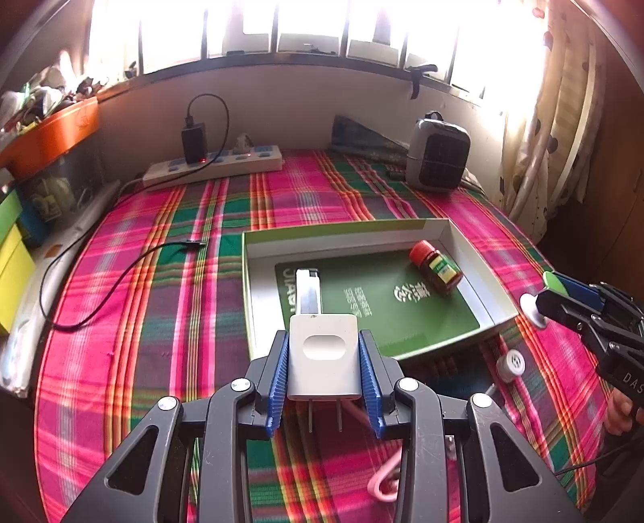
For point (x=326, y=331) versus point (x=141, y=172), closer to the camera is point (x=326, y=331).
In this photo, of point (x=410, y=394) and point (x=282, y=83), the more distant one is point (x=282, y=83).
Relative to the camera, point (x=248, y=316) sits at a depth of 6.6 inches.
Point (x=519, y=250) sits 12.9 inches from the camera.
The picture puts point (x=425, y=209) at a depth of 14.3 inches.
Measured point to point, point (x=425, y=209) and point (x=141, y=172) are 22.7 inches apart.
